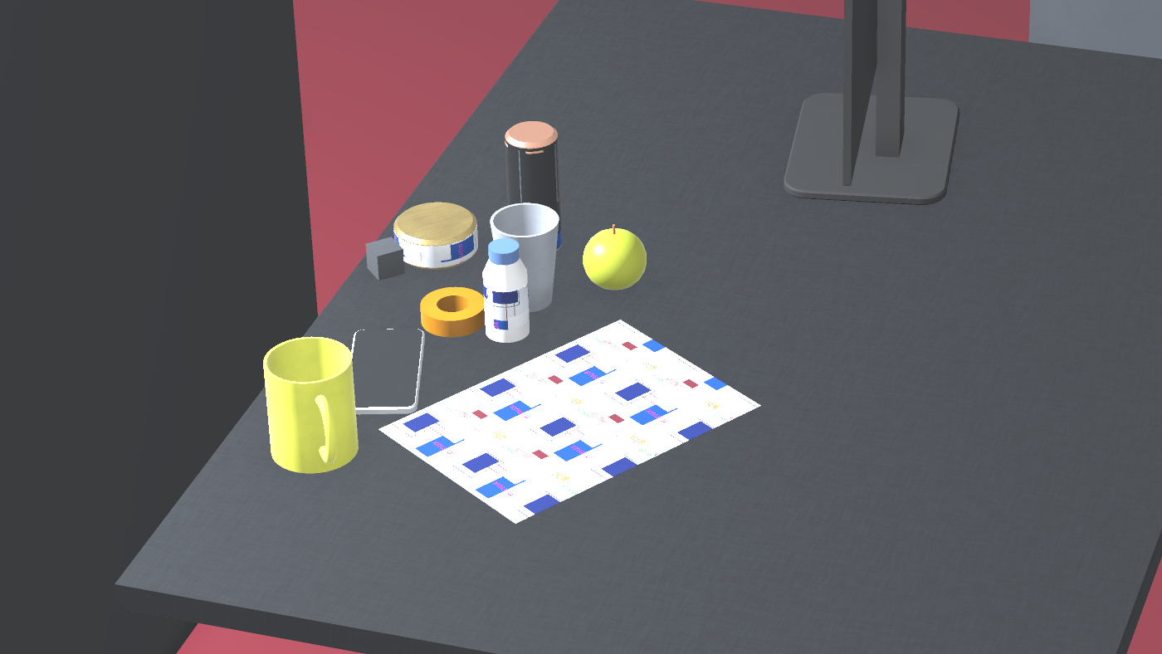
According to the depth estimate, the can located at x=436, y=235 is 12.4 ft from the camera.
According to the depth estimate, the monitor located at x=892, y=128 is 12.9 ft from the camera.
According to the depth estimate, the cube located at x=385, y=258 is 12.4 ft from the camera.
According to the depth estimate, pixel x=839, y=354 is 11.9 ft from the camera.
